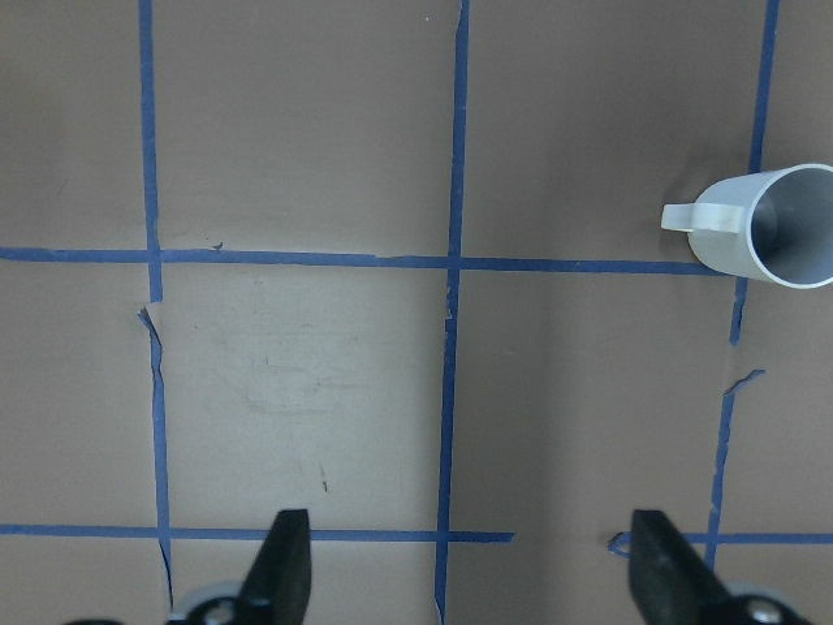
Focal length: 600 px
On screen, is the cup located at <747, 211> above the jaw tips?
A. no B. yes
B
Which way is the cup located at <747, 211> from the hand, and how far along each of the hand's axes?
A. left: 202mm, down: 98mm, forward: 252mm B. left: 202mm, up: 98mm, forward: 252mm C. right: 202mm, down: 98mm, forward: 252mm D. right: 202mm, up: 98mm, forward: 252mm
D
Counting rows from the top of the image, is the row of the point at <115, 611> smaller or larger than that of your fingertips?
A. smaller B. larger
B
